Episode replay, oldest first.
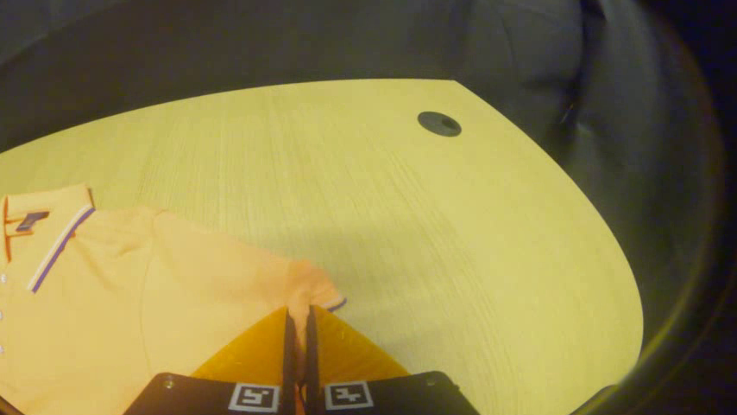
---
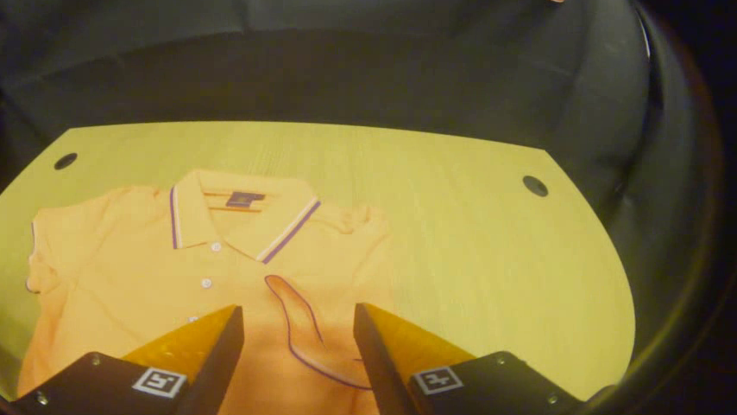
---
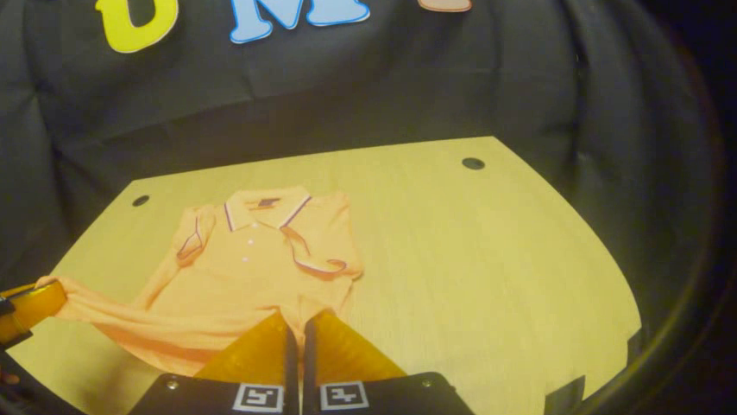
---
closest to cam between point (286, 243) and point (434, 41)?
Point (286, 243) is nearer the lens.
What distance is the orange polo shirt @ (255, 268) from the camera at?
Roughly 0.373 m from the viewpoint.
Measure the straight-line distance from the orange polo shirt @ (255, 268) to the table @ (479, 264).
My estimate is 0.330 m.
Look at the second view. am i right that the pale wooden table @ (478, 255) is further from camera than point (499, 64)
nope
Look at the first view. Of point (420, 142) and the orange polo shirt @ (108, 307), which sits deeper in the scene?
Point (420, 142), it's more distant.
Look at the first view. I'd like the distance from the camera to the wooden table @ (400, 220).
About 0.190 m.
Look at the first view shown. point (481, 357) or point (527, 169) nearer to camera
That would be point (481, 357).
